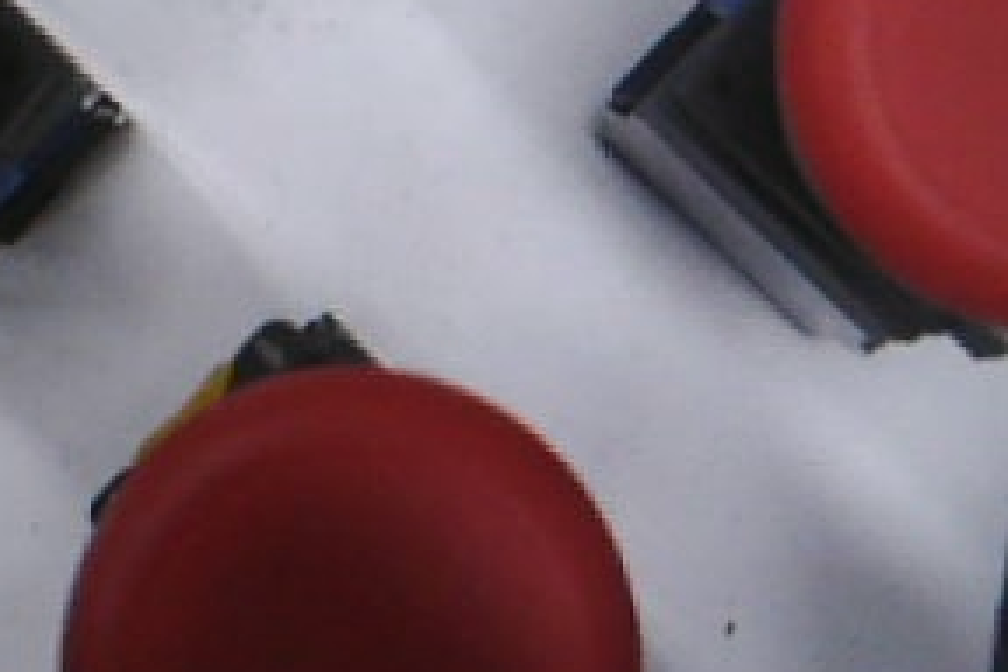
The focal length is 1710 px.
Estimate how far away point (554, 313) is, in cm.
18.7
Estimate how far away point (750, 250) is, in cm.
17.2
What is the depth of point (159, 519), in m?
0.112
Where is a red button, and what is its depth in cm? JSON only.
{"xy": [355, 631], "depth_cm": 11.1}
